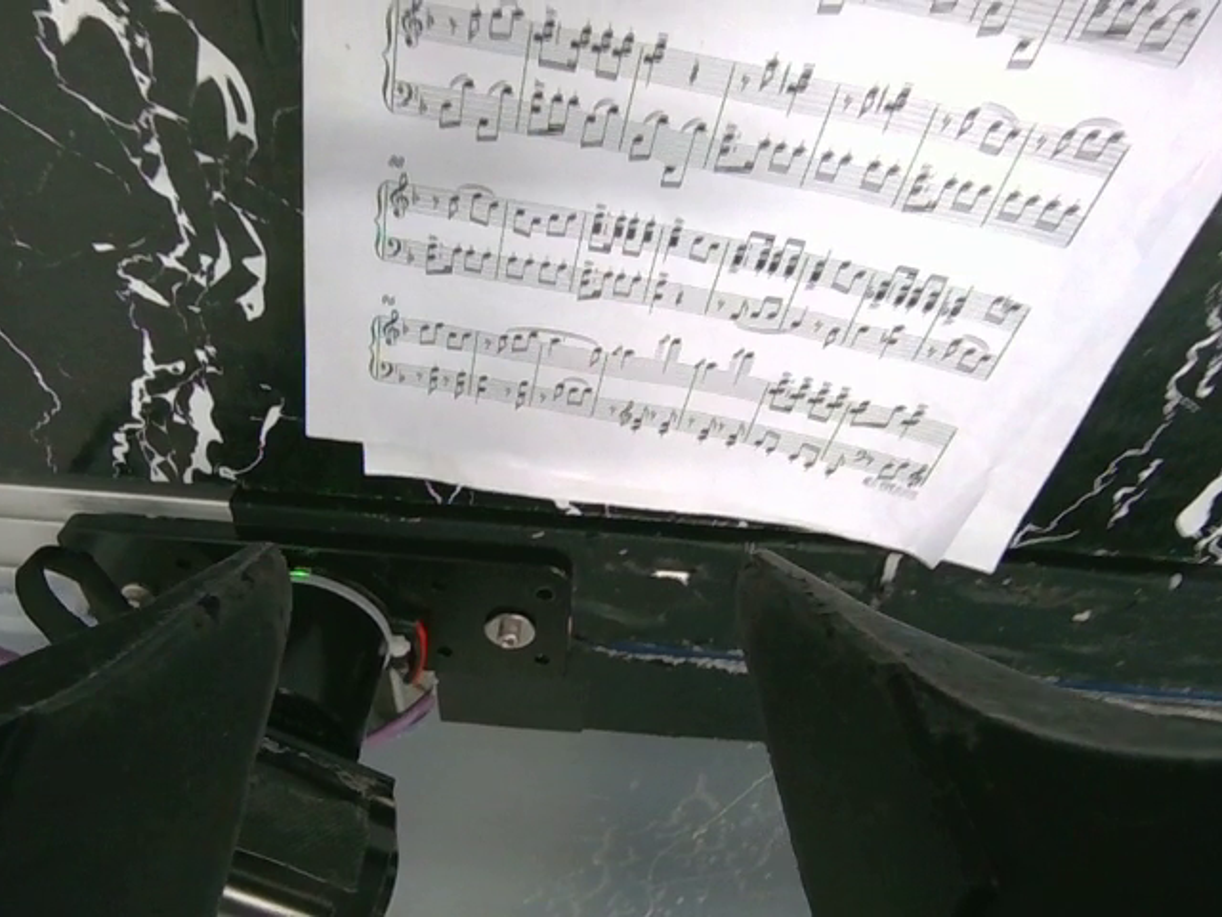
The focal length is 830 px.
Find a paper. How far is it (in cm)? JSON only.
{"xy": [743, 249], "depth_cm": 21.9}
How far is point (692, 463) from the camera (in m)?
0.265
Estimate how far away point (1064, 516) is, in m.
0.267
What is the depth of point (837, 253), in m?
0.217
